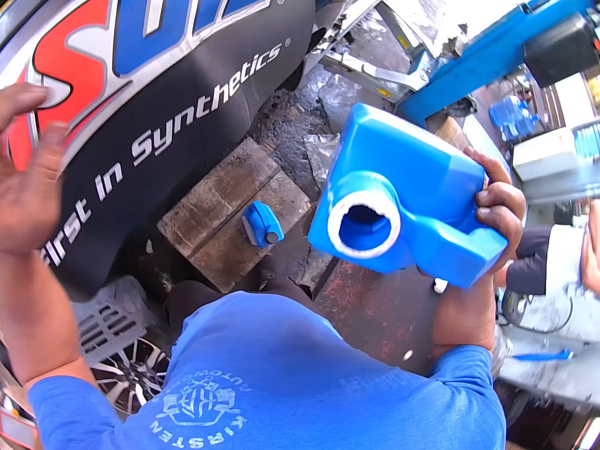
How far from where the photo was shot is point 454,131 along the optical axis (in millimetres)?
1829

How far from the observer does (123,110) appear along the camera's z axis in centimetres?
22.2

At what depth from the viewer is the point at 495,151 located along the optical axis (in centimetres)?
200.0

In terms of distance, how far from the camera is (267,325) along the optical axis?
13.31 inches

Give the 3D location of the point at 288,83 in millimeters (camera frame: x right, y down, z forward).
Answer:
(-39, -590, 1008)

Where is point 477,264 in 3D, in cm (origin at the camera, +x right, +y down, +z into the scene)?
(9.9, 2.3, 12.3)

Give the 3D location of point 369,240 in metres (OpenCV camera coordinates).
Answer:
(0.038, 0.009, 0.143)

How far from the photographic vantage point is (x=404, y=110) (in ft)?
5.053

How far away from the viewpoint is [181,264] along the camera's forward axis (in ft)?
4.637

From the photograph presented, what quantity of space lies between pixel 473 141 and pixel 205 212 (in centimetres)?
220.9

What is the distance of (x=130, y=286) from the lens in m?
0.981

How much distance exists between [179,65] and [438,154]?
0.896ft

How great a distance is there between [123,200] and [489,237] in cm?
39.7

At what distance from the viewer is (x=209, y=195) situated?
3.301 feet

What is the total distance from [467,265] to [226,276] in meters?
0.975

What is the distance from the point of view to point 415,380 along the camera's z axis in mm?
229
